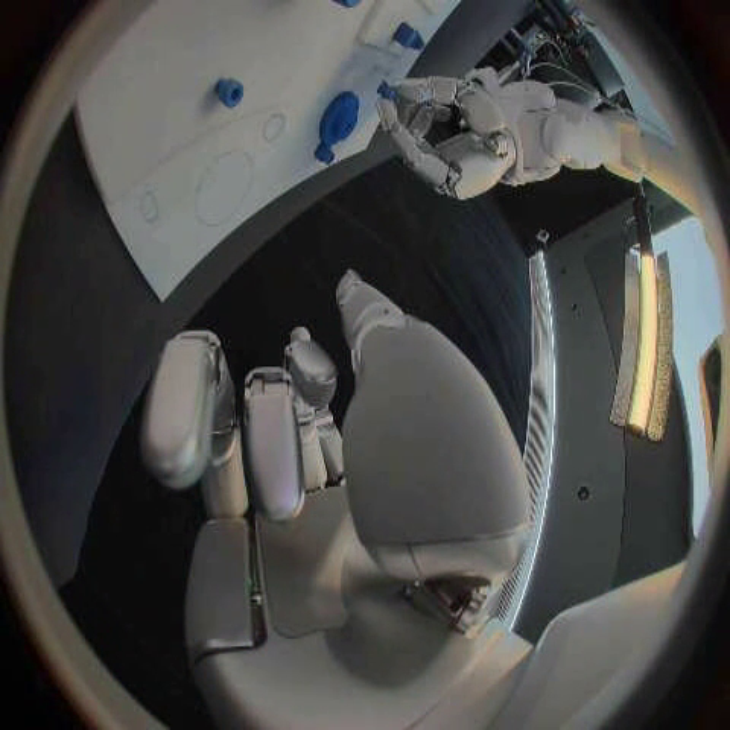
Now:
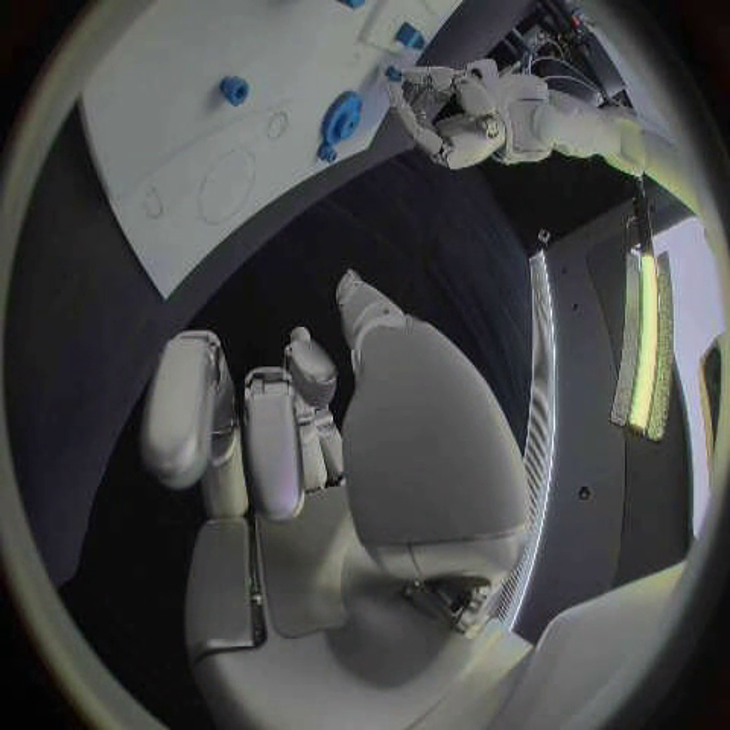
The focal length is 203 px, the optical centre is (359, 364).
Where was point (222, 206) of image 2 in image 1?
[221, 207]
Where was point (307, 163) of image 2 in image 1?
[307, 163]
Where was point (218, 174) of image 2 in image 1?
[216, 175]
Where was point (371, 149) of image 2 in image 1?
[370, 150]
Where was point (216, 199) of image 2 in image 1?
[215, 201]
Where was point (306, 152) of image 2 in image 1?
[304, 153]
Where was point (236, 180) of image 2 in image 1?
[234, 181]
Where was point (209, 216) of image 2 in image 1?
[207, 217]
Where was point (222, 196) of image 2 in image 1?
[221, 197]
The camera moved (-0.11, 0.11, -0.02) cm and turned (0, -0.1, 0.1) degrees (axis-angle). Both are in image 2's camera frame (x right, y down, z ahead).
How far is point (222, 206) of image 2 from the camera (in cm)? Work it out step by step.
Same point in image 1: (221, 207)
Lens distortion: too large to triangulate
Depth by eye ≈ 14.3 cm
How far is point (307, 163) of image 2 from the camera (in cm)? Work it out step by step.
Same point in image 1: (307, 163)
Lens distortion: too large to triangulate
Depth by eye ≈ 20.9 cm
